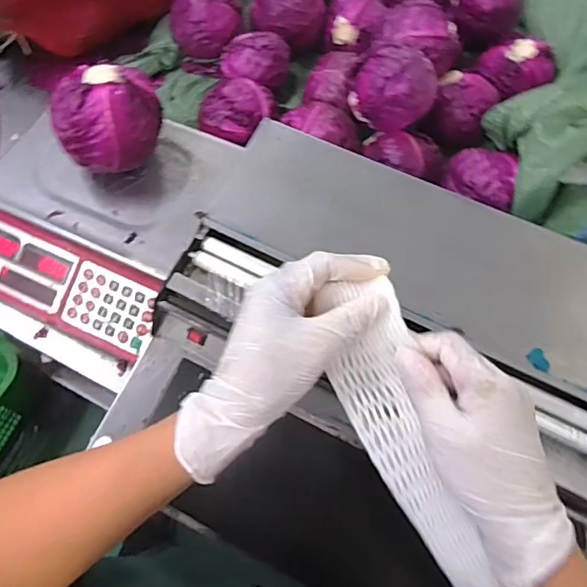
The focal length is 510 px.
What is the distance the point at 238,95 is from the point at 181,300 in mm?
335

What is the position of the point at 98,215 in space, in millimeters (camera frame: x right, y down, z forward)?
(-240, -99, 596)

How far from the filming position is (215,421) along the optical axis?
0.996ft

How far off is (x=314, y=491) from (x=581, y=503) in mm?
261

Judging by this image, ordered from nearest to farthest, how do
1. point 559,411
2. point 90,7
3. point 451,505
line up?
1. point 451,505
2. point 559,411
3. point 90,7

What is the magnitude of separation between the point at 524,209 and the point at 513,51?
303 millimetres

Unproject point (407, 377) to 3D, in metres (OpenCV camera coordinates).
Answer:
(0.069, 0.047, 0.343)

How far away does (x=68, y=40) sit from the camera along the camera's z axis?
760 mm

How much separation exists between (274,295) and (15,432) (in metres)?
1.287

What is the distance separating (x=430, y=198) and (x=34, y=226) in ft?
1.580

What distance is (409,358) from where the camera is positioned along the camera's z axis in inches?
13.58

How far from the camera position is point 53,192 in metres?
0.601

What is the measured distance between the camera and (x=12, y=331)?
635 millimetres

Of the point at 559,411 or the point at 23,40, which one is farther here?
the point at 23,40

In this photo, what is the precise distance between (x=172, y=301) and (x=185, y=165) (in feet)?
0.692

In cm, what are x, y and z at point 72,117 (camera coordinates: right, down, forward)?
(-24.4, -19.5, 51.9)

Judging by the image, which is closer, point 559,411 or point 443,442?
point 443,442

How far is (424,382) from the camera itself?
339 mm

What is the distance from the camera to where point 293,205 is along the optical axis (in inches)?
24.44

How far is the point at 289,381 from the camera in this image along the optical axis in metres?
0.316

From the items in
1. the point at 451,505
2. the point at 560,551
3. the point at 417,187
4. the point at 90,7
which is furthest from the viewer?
the point at 90,7

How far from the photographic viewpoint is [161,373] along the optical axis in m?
0.552
